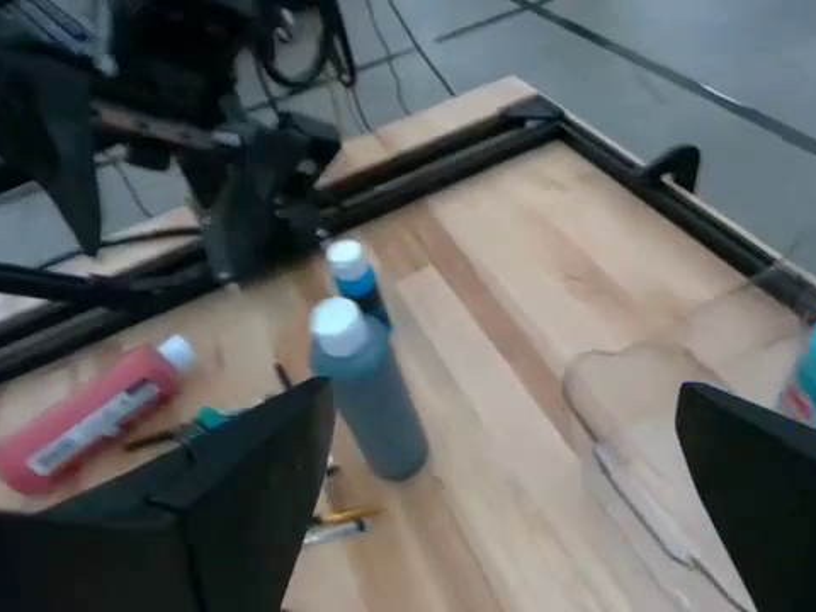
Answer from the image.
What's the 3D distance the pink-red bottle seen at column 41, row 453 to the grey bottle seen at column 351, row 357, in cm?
around 30.0 cm
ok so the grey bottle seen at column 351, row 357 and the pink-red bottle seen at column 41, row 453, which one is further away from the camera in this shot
the pink-red bottle
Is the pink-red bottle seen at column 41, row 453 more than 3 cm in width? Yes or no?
yes
